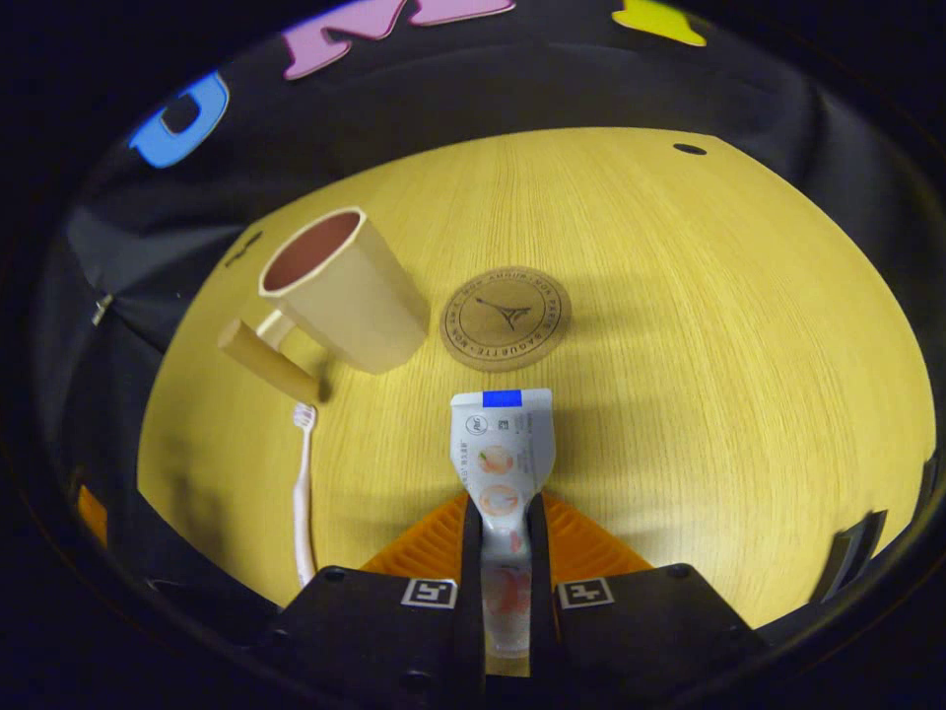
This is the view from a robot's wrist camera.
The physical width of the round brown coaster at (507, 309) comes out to 3.8 inches.
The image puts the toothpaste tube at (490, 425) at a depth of 5.1 inches.
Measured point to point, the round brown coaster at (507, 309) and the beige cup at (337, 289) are 4.7 inches apart.
